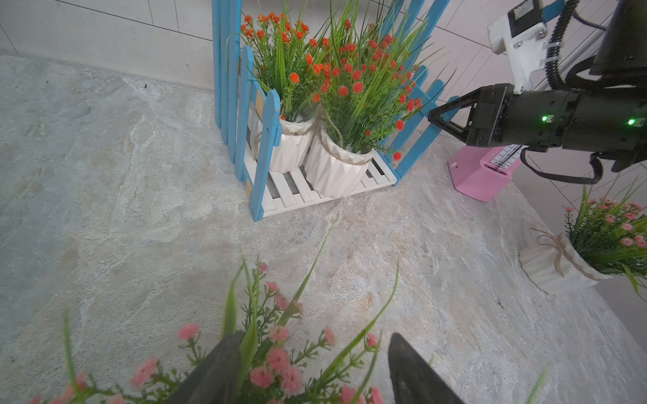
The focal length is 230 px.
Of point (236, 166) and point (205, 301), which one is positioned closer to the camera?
point (205, 301)

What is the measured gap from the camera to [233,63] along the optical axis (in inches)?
9.12

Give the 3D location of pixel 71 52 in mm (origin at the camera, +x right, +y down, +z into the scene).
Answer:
(-405, -245, 375)

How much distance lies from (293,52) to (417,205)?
0.321 m

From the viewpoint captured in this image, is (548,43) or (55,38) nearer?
(548,43)

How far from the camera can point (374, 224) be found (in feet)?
1.212

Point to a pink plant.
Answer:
[277, 360]

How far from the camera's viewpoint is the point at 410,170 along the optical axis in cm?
48.6

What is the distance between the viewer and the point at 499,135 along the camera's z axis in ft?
0.959

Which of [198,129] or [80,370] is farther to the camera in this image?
[198,129]

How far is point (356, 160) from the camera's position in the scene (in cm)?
31.1

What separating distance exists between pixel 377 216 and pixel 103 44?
1.735ft

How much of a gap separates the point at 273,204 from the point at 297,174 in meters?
0.067

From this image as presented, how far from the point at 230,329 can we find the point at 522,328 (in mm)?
425

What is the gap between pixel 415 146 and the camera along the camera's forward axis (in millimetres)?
386

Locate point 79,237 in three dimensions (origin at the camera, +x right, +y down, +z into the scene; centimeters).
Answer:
(-25.2, 2.7, 24.0)

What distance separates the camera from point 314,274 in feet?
0.963

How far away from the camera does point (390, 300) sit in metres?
0.306
